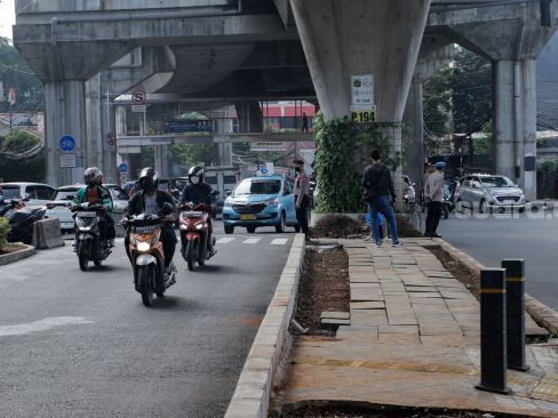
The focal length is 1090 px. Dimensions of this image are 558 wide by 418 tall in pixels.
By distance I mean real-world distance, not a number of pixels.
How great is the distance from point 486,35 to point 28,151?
28297 mm

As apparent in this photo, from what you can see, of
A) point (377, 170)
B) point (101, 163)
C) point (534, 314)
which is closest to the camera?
point (534, 314)

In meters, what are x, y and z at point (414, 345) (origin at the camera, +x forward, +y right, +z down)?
(9.11, 1.13, 1.14)

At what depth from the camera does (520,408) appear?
701 centimetres

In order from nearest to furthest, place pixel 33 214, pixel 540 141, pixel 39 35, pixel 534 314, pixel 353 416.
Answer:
1. pixel 353 416
2. pixel 534 314
3. pixel 33 214
4. pixel 39 35
5. pixel 540 141

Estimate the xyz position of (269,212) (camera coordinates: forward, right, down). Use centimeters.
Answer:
(2806, -25, 10)

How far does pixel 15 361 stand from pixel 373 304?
450 cm

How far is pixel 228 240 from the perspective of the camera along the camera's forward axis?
23.3m

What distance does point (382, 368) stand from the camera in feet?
26.3

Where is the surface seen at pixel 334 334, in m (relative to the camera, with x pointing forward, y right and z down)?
(9.68, 0.49, 1.11)

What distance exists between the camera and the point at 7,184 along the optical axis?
29.1 meters

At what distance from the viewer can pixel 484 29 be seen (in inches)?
1643

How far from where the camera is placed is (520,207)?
1624 inches

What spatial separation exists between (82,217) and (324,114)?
33.0ft

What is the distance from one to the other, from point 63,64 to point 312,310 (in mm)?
33076

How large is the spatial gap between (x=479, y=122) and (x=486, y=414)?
2440 inches

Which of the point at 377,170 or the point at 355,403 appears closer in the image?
the point at 355,403

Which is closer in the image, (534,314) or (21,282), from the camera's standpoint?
(534,314)

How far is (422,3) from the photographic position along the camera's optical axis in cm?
2288

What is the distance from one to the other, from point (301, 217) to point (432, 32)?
884 inches

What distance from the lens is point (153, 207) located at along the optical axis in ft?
40.4

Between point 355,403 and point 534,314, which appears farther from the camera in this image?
point 534,314

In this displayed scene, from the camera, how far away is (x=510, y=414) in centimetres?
677
